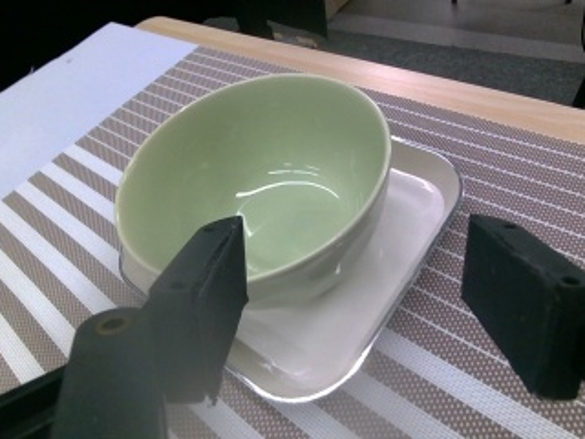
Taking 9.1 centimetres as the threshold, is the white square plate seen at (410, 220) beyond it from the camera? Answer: Yes
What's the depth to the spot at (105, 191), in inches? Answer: 11.6 inches
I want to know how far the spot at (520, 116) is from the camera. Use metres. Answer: 0.256 metres
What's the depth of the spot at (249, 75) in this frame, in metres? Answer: 0.344 metres
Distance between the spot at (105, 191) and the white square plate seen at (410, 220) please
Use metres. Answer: 0.215 metres
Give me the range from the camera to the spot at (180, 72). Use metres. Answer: 0.373 metres
